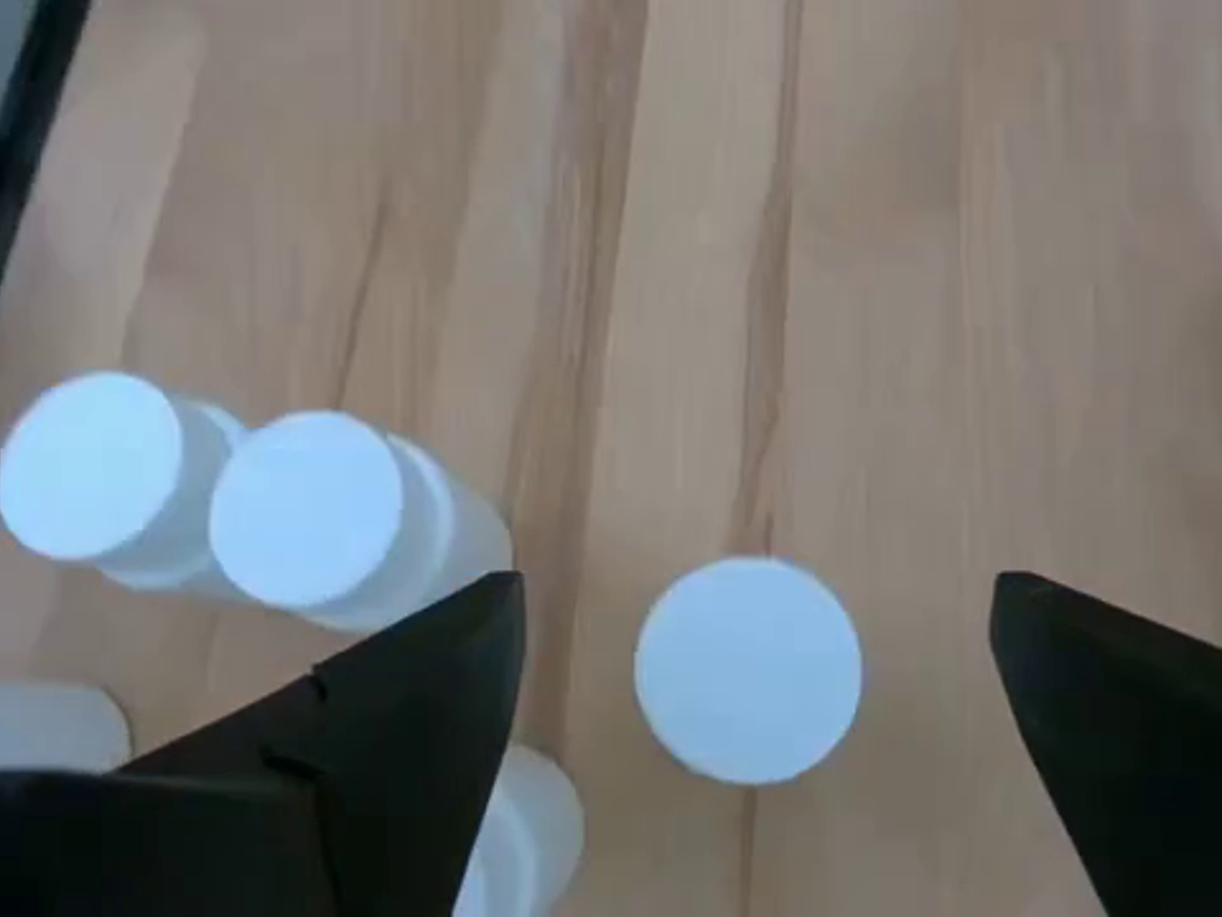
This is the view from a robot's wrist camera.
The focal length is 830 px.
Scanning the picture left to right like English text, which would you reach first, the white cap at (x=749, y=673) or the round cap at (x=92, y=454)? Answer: the round cap
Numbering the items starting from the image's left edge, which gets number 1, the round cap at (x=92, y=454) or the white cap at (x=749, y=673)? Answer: the round cap
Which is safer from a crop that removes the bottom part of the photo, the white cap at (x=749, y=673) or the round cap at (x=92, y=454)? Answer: the round cap
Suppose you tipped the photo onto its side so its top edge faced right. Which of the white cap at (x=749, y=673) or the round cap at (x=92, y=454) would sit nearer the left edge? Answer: the white cap
